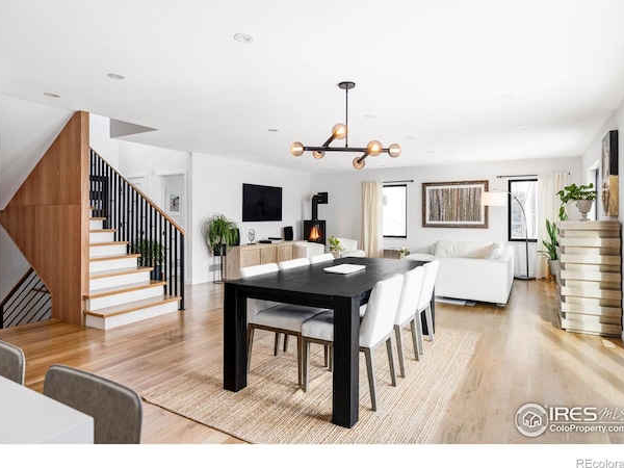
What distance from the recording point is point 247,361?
2.99m

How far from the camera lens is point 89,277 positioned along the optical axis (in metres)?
4.68

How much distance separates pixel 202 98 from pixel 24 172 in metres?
2.89

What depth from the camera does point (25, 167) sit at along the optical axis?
5.14 meters

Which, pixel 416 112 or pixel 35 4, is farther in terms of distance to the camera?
pixel 416 112

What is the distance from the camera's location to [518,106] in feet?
14.0

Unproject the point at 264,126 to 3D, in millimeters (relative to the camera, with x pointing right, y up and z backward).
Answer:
(-608, 1382, -5235)

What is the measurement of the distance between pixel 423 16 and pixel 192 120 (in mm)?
3288

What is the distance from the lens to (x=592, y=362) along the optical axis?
3.47 m

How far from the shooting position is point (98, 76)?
135 inches

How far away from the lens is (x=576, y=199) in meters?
4.75

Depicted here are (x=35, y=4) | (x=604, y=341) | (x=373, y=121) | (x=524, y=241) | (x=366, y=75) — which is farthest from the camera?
(x=524, y=241)

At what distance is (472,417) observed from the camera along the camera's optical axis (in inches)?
98.9

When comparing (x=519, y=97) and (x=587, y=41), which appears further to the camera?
(x=519, y=97)

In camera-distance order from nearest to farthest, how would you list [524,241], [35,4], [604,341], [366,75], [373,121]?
[35,4], [366,75], [604,341], [373,121], [524,241]

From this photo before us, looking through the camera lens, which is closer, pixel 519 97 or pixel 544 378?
pixel 544 378

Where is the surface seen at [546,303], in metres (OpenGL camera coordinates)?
(3.37, -0.99, -5.89)

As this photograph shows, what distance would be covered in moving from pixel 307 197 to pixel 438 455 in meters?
9.82

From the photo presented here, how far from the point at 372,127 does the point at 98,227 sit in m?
4.00

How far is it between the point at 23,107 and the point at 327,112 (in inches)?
130

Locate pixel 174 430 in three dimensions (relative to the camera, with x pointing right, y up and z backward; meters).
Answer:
(-0.80, -1.13, -2.36)

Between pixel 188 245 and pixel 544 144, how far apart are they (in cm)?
620

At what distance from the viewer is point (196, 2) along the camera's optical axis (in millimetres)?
2260
